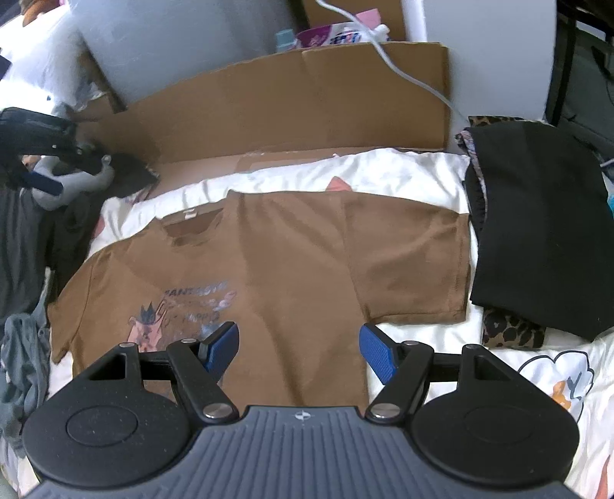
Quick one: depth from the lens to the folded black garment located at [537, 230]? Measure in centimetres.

23.7

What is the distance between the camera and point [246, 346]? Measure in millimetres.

360

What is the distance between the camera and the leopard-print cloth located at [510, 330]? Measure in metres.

0.267

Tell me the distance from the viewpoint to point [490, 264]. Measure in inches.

10.6

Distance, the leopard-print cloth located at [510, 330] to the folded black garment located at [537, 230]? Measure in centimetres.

11.9

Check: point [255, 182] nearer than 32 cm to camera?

No

